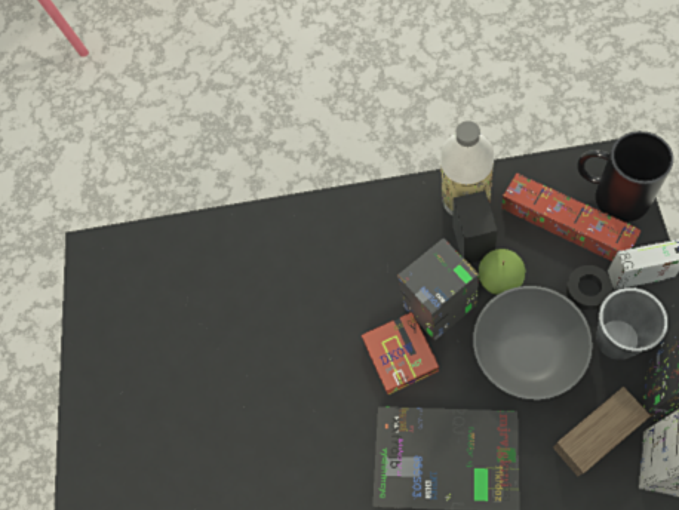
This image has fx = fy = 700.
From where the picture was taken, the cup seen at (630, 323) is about 909 millimeters away.
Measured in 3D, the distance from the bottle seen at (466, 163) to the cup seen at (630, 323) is 307 millimeters.
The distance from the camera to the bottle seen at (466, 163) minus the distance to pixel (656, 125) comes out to -806 millimeters.
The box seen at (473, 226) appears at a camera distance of 907 millimeters.
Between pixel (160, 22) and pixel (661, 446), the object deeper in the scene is pixel (160, 22).
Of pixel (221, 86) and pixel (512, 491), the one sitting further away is pixel (221, 86).
